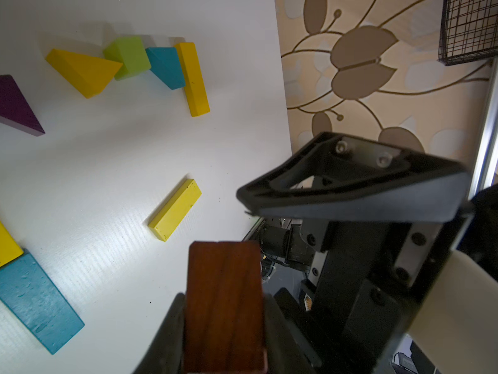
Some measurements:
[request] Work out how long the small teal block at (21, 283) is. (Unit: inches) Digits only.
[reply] 3.4
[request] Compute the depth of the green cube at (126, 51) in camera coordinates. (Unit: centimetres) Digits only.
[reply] 20.6
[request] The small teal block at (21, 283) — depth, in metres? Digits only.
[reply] 0.167
